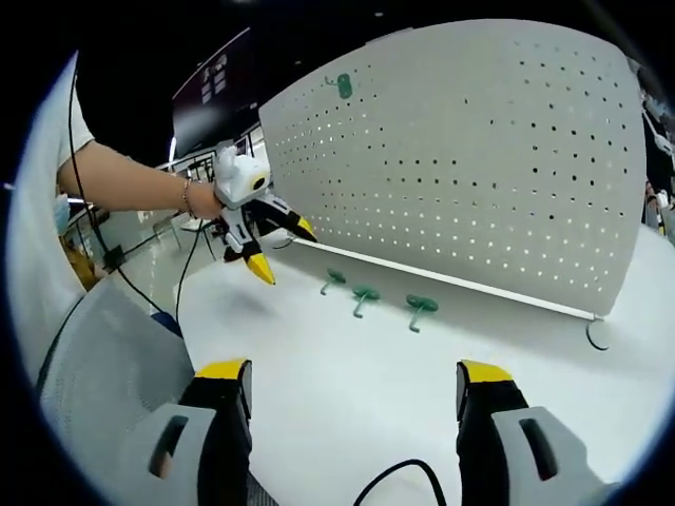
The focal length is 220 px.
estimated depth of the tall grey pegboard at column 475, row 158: 21.5 centimetres
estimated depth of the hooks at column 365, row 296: 32.0 centimetres
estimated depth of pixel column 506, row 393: 6.2 centimetres
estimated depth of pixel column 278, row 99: 37.6 centimetres
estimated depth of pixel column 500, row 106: 16.0 centimetres
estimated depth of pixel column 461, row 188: 24.6 centimetres
